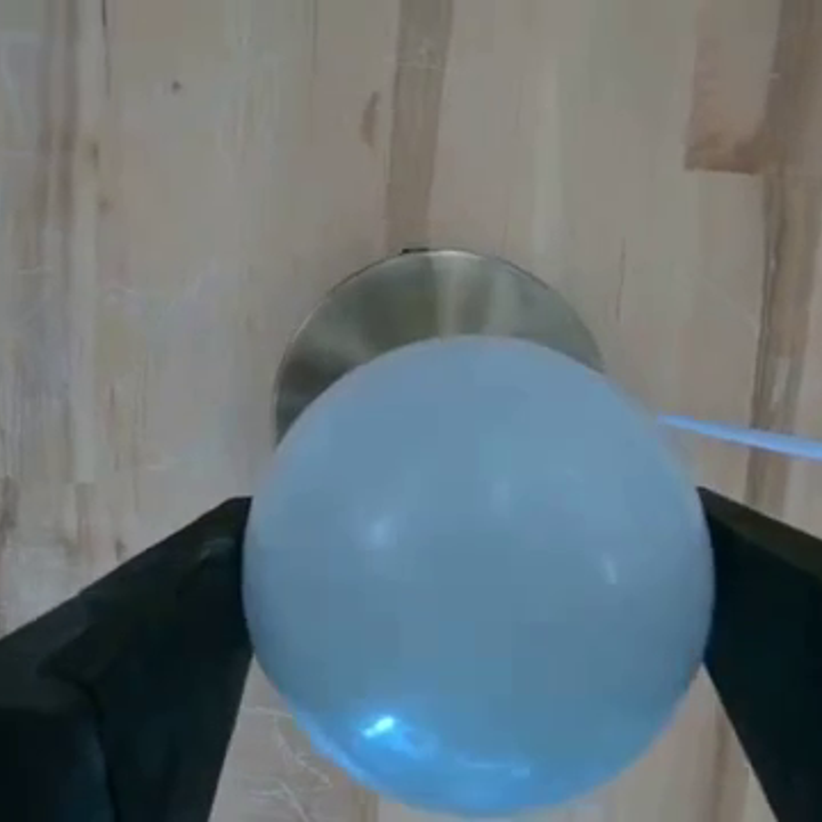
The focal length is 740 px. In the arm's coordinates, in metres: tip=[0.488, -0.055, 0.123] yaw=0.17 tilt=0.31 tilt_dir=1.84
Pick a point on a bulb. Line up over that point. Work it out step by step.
Bulb: pixel (471, 571)
Spot straight below the gripper: (466, 537)
Error right in the picture ≈ -0.002 m
Error up in the picture ≈ 0.002 m
Picture right, in the arm's axes = (cos(yaw), sin(yaw)) = (cos(0.17), sin(0.17)) = (0.986, 0.169)
Picture up, in the arm's axes = (-sin(yaw), cos(yaw)) = (-0.169, 0.986)
Move = error right × picture right + error up × picture up = -0.002 × (0.986, 0.169) + 0.002 × (-0.169, 0.986) = (-0.002, 0.002) m
Target = tip + move = (0.488, -0.055) + (-0.002, 0.002) = (0.486, -0.053) m
Distance to move = √((-0.002)² + 0.002²) = 0.003 m
Lined up to begin with (within 0.02 m)? 0.003 < 0.02, so yes
